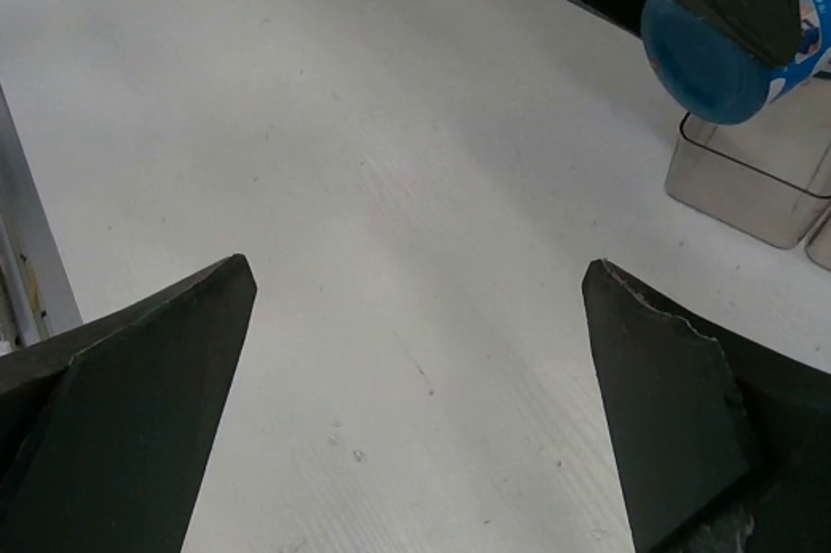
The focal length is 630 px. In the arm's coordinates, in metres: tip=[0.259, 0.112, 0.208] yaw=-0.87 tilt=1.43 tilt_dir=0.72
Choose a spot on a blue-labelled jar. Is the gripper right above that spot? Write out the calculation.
Blue-labelled jar: at (721, 83)
Spot straight below the gripper: (482, 433)
Offset right in the picture: about 0.105 m
Offset up in the picture: about 0.101 m
Picture right, in the arm's axes = (cos(yaw), sin(yaw)) = (cos(-0.87), sin(-0.87)) = (0.645, -0.764)
Picture up, in the arm's axes = (-sin(yaw), cos(yaw)) = (0.764, 0.645)
Move = offset right * picture right + offset up * picture up = 0.105 * (0.645, -0.764) + 0.101 * (0.764, 0.645) = (0.145, -0.015) m
New position = tip + move = (0.259, 0.112) + (0.145, -0.015) = (0.404, 0.097) m
Length of the move = sqrt(0.145^2 + (-0.015)^2) = 0.146 m
Lined up (within 0.02 m)? 0.146 >= 0.02, so no
